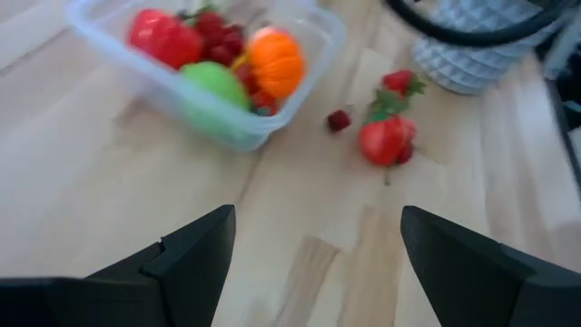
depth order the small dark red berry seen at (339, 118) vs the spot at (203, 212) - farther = small dark red berry seen at (339, 118)
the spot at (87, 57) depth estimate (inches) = 10.0
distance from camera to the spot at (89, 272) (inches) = 7.1
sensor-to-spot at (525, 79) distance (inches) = 19.8
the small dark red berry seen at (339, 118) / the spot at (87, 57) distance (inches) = 9.1
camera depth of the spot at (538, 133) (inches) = 16.6
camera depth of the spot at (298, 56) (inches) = 9.7
